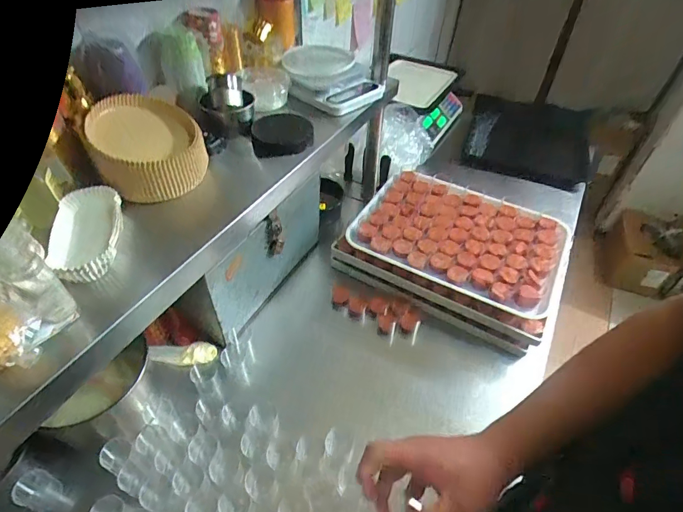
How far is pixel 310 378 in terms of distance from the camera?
77.1 cm

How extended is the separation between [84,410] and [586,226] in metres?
2.075

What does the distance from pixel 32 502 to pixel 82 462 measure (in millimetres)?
73

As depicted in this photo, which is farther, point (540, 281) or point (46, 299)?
point (540, 281)

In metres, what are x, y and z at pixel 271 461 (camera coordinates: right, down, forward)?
(-0.108, 0.318, 0.627)

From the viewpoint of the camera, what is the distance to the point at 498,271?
773mm

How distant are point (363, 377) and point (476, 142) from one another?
0.864 metres

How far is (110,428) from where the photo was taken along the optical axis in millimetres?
629

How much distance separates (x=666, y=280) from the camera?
178.0 centimetres

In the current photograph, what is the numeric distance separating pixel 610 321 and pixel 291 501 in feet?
5.772

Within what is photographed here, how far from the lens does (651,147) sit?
182.8cm

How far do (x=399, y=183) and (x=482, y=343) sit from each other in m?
0.398

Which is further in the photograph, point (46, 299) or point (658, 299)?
point (658, 299)

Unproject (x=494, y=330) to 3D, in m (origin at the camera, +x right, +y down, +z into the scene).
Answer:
(0.295, 0.143, 0.779)

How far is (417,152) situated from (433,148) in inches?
3.93

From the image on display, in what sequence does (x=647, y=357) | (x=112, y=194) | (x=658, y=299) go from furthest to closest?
(x=658, y=299)
(x=112, y=194)
(x=647, y=357)

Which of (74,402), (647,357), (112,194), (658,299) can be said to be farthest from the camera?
(658,299)

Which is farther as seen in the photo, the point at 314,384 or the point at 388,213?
the point at 388,213

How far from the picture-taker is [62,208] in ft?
1.805

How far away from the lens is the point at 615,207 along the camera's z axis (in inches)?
75.98

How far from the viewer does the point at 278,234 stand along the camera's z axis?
2.529ft

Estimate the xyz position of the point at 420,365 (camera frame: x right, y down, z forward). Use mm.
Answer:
(153, 211, 780)

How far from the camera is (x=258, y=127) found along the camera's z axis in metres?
0.728
